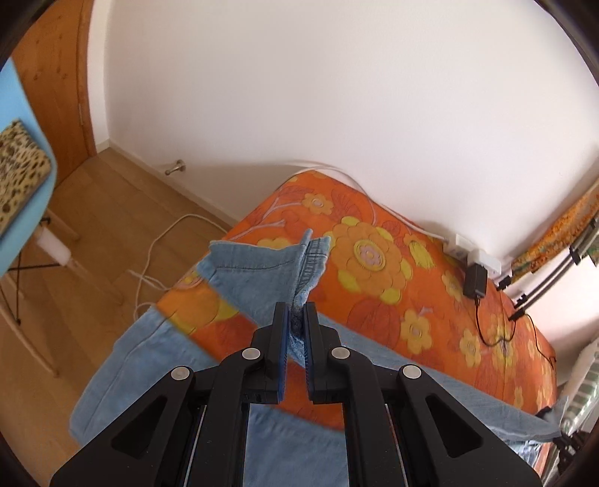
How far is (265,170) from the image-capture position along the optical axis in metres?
0.580

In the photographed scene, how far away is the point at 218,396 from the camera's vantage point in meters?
0.053

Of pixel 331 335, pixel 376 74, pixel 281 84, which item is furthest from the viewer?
pixel 281 84

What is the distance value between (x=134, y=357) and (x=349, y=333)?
259 millimetres

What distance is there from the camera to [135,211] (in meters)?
0.716

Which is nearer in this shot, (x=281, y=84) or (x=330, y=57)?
(x=330, y=57)

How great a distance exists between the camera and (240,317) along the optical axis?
25.8 centimetres

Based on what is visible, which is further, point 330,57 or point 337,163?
point 337,163

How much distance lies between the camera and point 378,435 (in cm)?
3.9

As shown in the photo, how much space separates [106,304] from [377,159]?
80.9cm

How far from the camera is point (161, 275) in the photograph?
60.5 centimetres

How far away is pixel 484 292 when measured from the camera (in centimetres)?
34.2

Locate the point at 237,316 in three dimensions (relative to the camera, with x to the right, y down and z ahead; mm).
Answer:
(-69, 81, 258)

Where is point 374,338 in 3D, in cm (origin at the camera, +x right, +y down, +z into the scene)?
(10.5, 12.1, 28.0)

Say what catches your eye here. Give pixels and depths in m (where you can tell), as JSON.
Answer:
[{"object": "white cord", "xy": [153, 239]}, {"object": "blue chair", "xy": [42, 205]}, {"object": "orange flowered bedspread", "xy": [404, 300], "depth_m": 0.332}]

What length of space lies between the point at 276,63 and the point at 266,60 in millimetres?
27

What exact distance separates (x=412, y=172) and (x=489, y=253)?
278 mm

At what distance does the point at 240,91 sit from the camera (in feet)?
1.494
